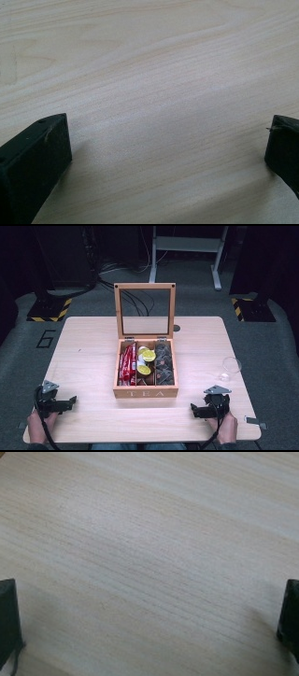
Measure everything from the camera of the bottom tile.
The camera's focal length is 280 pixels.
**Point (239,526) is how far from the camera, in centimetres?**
12.0 centimetres

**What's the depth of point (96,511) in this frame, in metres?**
0.117 metres

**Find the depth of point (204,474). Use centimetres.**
13.1 centimetres

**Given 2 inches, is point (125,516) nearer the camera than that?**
no

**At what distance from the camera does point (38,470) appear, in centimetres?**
12.4 centimetres

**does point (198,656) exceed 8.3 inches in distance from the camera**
no

